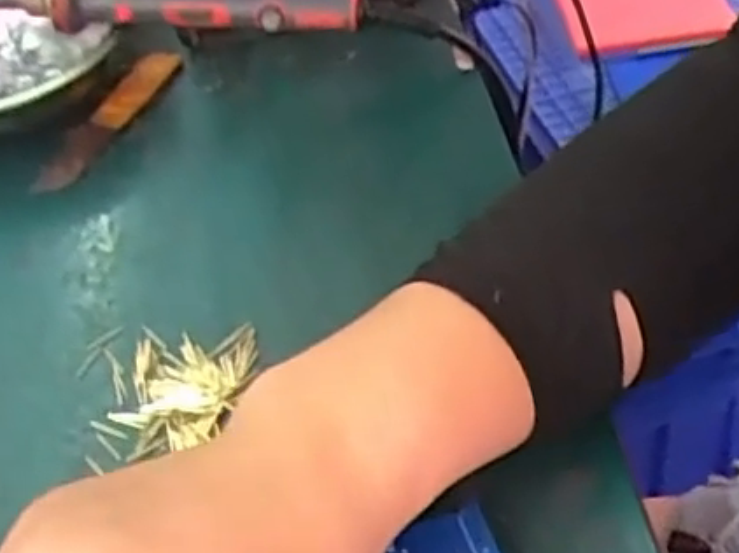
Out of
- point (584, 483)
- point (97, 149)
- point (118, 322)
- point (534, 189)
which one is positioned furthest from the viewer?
point (97, 149)

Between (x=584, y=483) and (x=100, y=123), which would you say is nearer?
(x=584, y=483)

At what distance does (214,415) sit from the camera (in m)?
0.35

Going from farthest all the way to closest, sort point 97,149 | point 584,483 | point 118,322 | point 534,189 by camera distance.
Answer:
point 97,149 → point 118,322 → point 534,189 → point 584,483

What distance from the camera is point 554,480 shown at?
1.015 feet

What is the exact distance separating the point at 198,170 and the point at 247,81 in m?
0.07

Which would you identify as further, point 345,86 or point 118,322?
point 345,86

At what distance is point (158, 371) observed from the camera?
365 mm

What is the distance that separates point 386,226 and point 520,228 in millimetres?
144

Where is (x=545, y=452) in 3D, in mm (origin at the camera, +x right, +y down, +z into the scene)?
(53, 53, 313)

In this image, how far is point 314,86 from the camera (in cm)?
49.0

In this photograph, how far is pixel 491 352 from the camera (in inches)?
11.24

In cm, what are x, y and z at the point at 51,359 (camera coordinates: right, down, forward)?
(-11.7, 3.1, 38.1)

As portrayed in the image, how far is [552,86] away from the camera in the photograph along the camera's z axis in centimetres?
100.7

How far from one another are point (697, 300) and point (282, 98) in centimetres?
22.9

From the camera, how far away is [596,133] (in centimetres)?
35.4

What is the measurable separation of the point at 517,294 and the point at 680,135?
82 millimetres

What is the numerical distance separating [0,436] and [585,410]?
196 millimetres

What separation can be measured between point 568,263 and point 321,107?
184mm

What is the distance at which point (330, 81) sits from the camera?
491 mm

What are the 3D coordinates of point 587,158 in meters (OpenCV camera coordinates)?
(0.073, -0.039, 0.348)

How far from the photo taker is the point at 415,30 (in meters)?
0.47

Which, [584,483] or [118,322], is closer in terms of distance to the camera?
[584,483]
